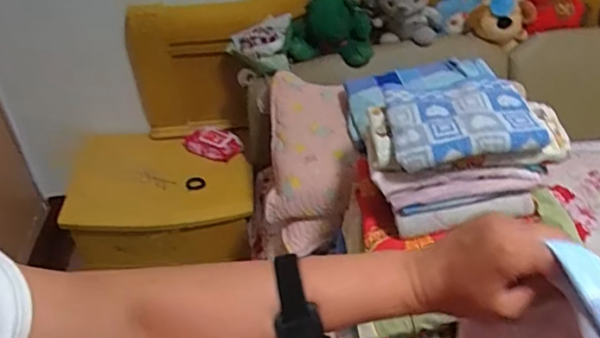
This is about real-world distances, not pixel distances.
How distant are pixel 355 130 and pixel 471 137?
42.3cm

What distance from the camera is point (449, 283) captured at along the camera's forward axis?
0.413 meters

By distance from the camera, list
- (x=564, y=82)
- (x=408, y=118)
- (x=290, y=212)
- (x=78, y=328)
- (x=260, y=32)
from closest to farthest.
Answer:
(x=78, y=328), (x=408, y=118), (x=290, y=212), (x=260, y=32), (x=564, y=82)

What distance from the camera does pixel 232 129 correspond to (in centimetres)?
173.3

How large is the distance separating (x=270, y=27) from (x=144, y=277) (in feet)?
3.875

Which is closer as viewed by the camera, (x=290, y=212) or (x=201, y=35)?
(x=290, y=212)

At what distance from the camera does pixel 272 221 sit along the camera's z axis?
4.301ft

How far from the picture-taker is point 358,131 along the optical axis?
131.0 cm

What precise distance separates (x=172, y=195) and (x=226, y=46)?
46.5cm

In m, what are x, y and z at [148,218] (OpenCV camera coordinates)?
(-0.477, 0.155, 1.725)

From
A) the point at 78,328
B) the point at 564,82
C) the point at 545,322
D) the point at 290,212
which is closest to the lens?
the point at 78,328

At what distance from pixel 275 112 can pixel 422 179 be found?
0.552 metres

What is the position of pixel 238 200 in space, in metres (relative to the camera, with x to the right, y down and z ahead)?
(-0.176, 0.089, 1.557)

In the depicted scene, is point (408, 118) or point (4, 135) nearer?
point (408, 118)

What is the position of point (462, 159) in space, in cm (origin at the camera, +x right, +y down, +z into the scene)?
(28.9, -1.7, 96.4)

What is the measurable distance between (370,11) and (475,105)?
0.693m

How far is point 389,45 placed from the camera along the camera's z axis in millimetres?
1578

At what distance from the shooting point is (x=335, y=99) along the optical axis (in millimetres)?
1363

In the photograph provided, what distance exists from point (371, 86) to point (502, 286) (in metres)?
0.973

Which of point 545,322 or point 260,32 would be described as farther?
point 260,32

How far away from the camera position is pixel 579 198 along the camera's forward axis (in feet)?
5.011

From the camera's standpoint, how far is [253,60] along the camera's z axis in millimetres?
1457

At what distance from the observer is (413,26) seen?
1550 mm
